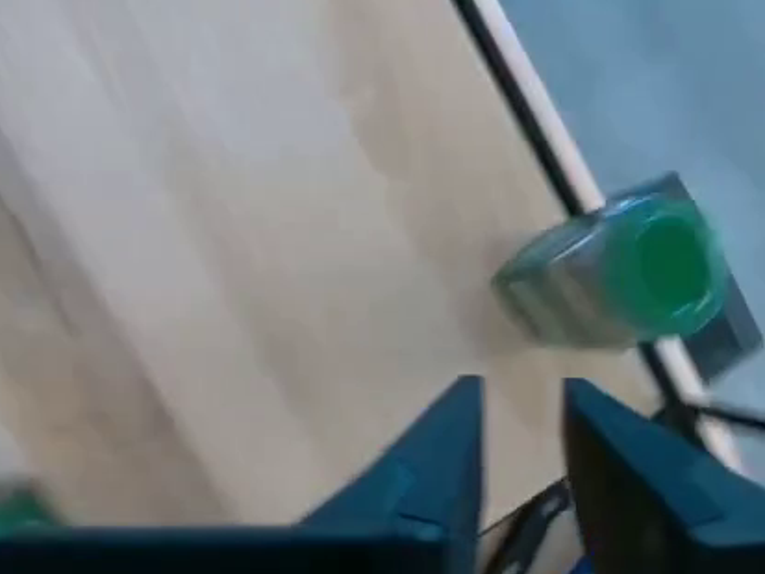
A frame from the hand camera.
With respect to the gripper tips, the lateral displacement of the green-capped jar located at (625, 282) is four centimetres to the right.
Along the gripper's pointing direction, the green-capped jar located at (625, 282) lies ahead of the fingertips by seven centimetres.
